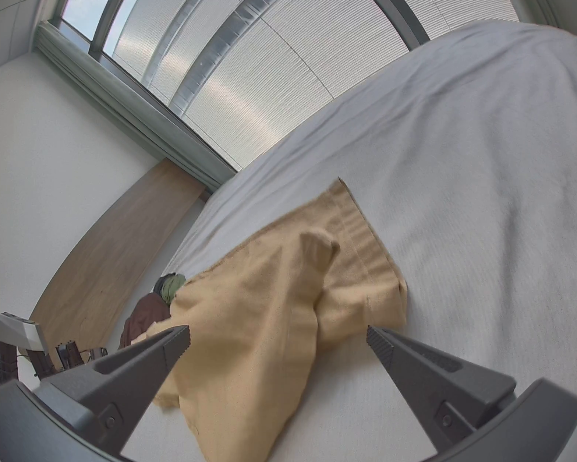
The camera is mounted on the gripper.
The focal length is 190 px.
Input: If I'm looking through this camera, how far away is point (245, 182)?
Output: 32.5 in
Input: Depth to point (182, 113), please.
Output: 44.0 in
Input: Could you check which is nearer to the camera, point (133, 130) or point (399, 226)?
Output: point (399, 226)
